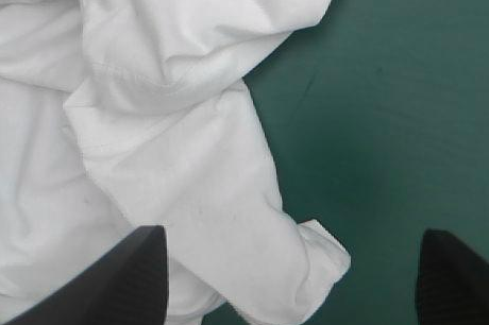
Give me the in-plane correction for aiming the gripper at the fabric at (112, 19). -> 0.086 m left, 0.032 m up
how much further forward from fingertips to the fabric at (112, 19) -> 0.154 m
